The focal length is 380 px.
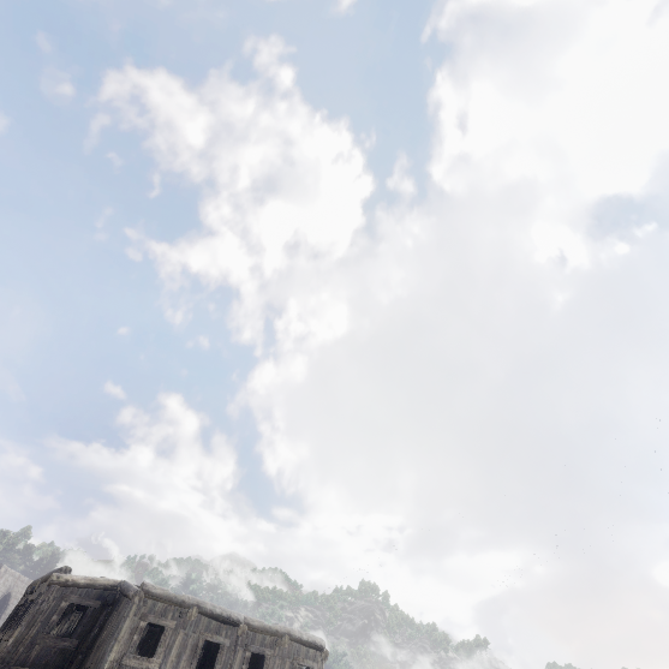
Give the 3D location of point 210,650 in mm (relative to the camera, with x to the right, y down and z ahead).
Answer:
(-5179, 13476, 15920)

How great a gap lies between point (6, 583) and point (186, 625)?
3373 cm

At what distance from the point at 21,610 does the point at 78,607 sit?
273 centimetres

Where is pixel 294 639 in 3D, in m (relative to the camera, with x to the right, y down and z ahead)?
(-1.67, 13.37, 16.22)

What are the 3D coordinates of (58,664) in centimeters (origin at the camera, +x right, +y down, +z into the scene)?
(-941, 1140, 1307)

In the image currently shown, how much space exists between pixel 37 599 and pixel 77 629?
177 centimetres

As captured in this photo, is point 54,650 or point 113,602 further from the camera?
point 113,602

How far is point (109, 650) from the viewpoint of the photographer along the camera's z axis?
12388mm

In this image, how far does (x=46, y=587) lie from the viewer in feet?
45.9

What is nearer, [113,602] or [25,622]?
[25,622]

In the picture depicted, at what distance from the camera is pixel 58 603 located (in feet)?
45.5

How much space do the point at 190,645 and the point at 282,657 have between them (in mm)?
4140

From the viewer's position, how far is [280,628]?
16.1 m

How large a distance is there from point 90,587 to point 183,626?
3.91 metres

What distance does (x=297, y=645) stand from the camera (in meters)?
16.2

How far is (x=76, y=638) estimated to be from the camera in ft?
44.8

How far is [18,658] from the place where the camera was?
1257 cm

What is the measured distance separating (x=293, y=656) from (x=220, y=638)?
357 cm

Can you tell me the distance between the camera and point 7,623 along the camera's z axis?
50.7 ft

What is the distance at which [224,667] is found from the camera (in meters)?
14.2
